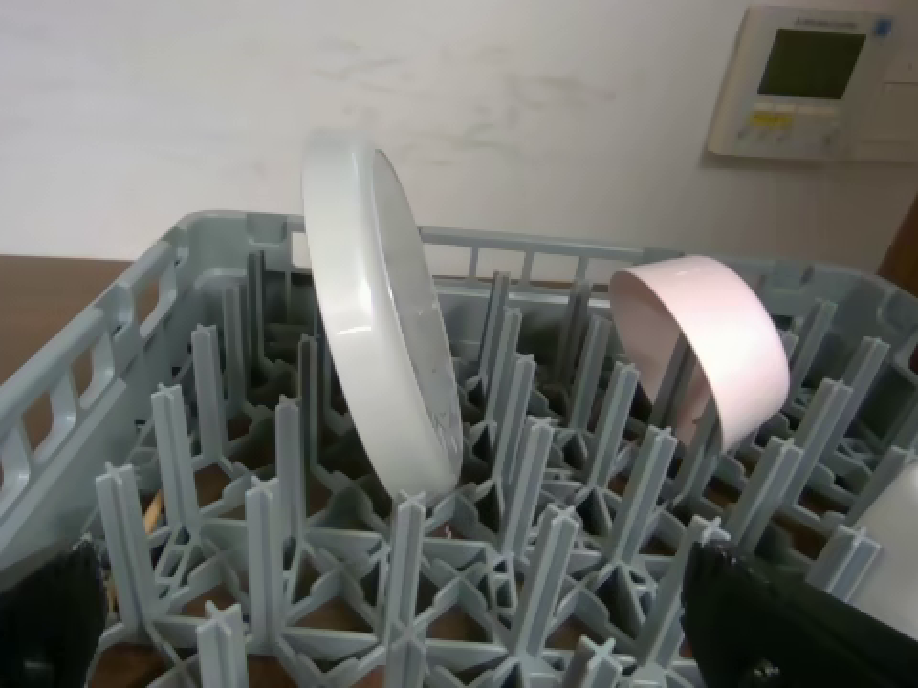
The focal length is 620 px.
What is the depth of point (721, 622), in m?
0.09
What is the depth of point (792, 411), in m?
0.44
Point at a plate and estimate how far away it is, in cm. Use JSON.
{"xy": [385, 314], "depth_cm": 22.3}
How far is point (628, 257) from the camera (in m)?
0.44
